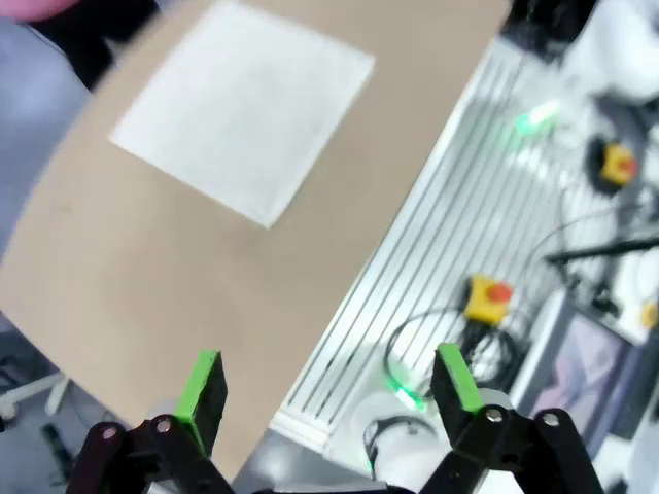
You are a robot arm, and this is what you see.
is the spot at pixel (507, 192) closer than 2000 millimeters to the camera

Yep.

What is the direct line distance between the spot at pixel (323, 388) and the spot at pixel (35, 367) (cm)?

155.0 centimeters.

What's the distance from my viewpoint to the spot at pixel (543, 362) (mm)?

655 millimeters.

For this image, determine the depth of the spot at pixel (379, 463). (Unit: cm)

48.0 centimeters.

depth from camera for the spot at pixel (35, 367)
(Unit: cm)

132.5 centimeters.

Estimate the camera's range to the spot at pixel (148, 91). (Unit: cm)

57.3 centimeters.

